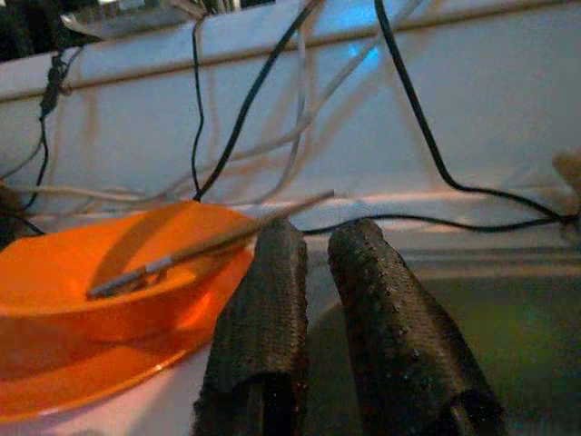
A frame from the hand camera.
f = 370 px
**Question:** Between the surface at (246, 206) and the surface at (469, 34), what's closest to the camera?
**Answer:** surface at (469, 34)

**Question:** When you look at this photo, can you tell me which of the two, the surface at (163, 46) or the surface at (64, 105), is positioned farther away from the camera that took it?
**Answer:** surface at (64, 105)

**Question:** Let me know the depth of the surface at (337, 114). (in cm) No need to be exact. Just the number.
**Answer:** 37

**Question:** Range to the surface at (303, 113) in cm? No need to be exact. Just the number.
**Answer:** 37

**Question:** From this vantage point, how far off is the surface at (117, 86) in cm? No need to be exact. Just the number.
**Answer:** 42

**Question:** In three-dimensional space, how far apart are the surface at (469, 34) and the surface at (246, 206) in cm? No need to be exact. Just the number.
**Answer:** 28

**Question:** In the actual world, the surface at (64, 105) is how far from the surface at (117, 86) in cm? No need to be exact. Just the number.
**Answer:** 8

